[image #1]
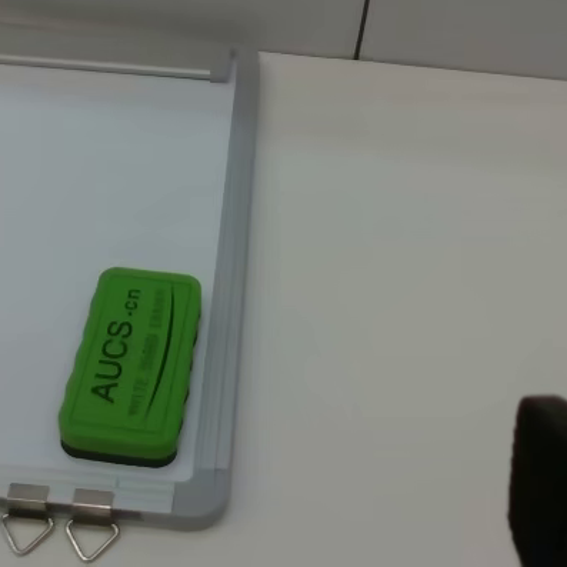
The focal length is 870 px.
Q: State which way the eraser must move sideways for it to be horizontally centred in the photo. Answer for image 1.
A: Right
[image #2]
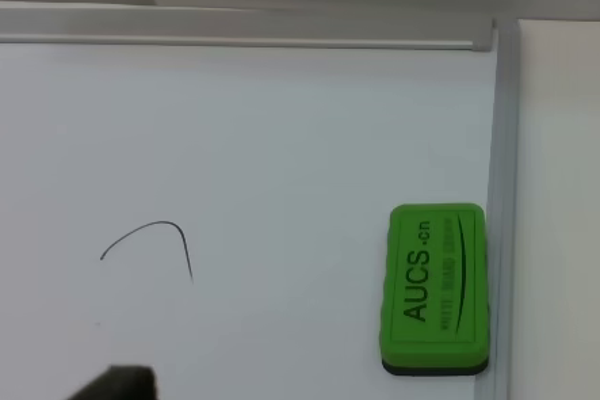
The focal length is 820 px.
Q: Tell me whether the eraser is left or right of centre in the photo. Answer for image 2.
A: Right
